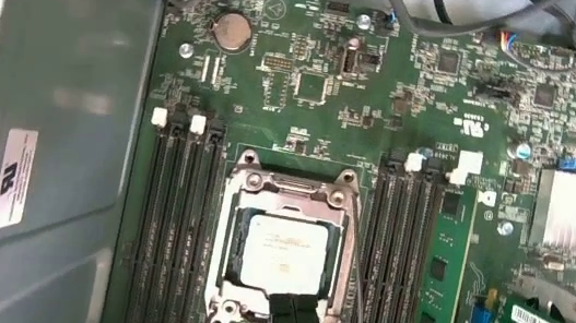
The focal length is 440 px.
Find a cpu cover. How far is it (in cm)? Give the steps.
Pixel: (294, 195)
Opposite edges: (214, 238), (352, 262)
Size in pixels = √((352 − 214)² + (262 − 238)²) = 140 px
Real size ≈ 7.7 cm
Depth = focal length × real size / size in pixels = 440 × 7.7 / 140 = 24.2 cm
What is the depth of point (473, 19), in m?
0.258
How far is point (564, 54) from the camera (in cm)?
24.6
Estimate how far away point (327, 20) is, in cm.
24.4
